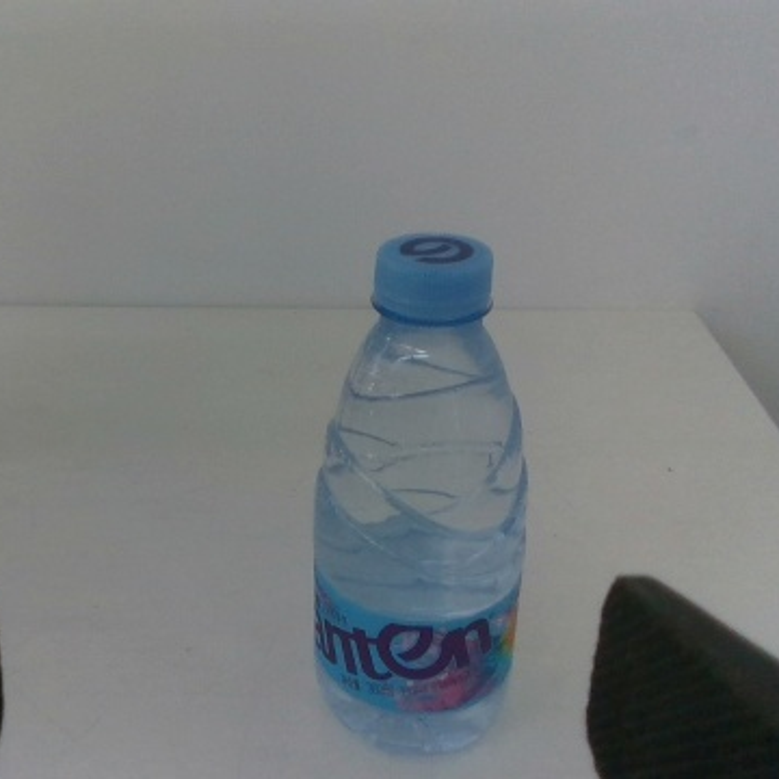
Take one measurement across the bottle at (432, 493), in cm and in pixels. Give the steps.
Actual span ≈ 5.9 cm
Endpoints: (316, 487), (525, 499)
Span in pixels = sqrt((525 - 316)^2 + (499 - 487)^2) = 209 px
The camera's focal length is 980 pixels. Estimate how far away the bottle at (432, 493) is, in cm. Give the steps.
Depth = focal length * actual span / span in pixels = 980 * 5.9 / 209 = 27.7 cm
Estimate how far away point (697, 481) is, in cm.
44.8
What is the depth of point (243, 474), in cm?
46.1
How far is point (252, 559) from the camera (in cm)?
40.3
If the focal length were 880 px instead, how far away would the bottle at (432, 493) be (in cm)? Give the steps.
Depth = focal length * actual span / span in pixels = 880 * 5.9 / 209 = 24.8 cm
